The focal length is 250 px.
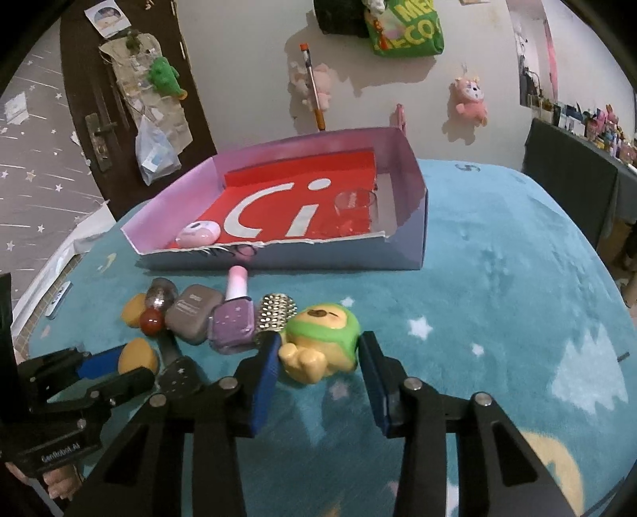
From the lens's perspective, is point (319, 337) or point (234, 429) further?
point (319, 337)

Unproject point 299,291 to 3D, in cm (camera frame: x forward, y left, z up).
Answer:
(18.8, 1.5, -1.2)

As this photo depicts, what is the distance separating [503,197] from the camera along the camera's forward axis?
23.4 centimetres

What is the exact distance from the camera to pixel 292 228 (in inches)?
10.06

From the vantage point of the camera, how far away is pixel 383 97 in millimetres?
910

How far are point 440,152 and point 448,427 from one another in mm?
1337

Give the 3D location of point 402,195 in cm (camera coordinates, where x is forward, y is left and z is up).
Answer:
(26.3, -9.7, 9.5)

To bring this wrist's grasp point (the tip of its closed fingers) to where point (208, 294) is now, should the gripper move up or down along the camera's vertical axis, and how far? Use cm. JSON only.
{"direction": "up", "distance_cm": 2.2}

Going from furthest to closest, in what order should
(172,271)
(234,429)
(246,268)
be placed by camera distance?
(172,271) → (246,268) → (234,429)

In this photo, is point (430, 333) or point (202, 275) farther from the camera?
point (202, 275)

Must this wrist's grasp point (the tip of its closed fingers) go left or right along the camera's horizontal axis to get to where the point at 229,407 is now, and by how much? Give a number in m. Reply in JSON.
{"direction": "left", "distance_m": 0.031}

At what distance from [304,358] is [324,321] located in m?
0.02

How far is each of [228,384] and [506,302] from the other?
0.590 ft

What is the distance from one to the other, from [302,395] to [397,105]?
4.045 feet

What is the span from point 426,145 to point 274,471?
4.420 ft

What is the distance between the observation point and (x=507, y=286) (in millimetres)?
147

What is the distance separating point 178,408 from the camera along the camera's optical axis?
0.06 meters

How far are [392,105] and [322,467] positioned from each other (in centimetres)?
129.3

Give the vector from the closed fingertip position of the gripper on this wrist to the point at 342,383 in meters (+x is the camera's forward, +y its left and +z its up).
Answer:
(0.001, -0.012, -0.025)

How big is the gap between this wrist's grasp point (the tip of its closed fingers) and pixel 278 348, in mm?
26

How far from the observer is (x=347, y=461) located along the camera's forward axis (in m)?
0.10

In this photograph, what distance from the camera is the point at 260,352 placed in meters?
0.10

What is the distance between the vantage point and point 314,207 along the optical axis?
27.7cm

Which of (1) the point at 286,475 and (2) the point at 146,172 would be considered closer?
(1) the point at 286,475

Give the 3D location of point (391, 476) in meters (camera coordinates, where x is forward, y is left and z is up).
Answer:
(0.085, -0.035, -0.098)

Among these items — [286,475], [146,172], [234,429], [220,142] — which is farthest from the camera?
[220,142]

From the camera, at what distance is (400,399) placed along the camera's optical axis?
72 mm
